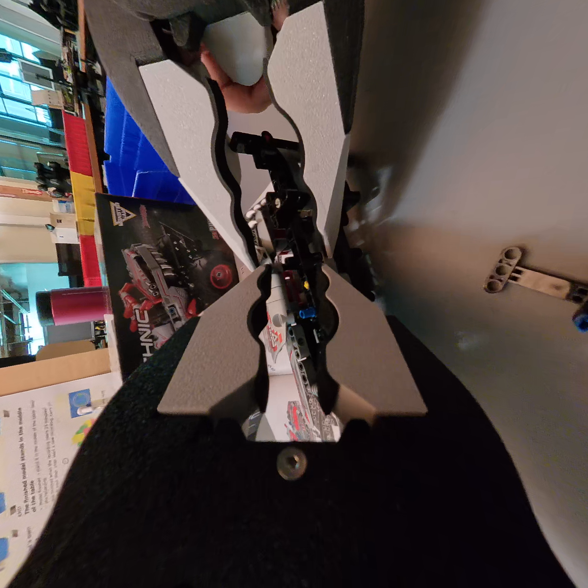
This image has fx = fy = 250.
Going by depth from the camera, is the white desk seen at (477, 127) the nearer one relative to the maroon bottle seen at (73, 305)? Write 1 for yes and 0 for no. 1
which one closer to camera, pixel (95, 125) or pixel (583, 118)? Pixel (583, 118)
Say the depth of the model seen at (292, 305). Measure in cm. 14.9 cm
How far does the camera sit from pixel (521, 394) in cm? 12.1 cm
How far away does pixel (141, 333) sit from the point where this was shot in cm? 24.1 cm
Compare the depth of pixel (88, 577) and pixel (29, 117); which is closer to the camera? Pixel (88, 577)
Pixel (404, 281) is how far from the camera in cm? 16.0 cm
